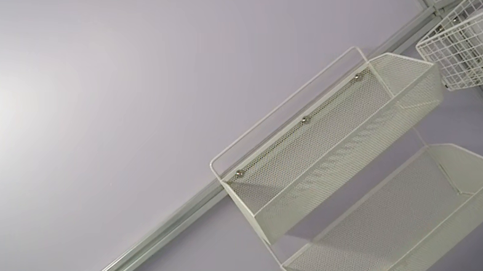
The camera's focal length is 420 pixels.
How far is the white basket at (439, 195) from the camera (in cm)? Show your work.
Actual size ≈ 15.0 cm
Edges: (369, 192), (429, 265)
Apparent size = √((429 - 369)² + (265 - 192)²) = 94 px
Distance from the camera = focal length · actual size / apparent size = 420 · 15.0 / 94 = 67.0 cm
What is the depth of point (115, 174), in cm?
70.5
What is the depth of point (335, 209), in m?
0.713
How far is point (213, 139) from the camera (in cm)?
71.6
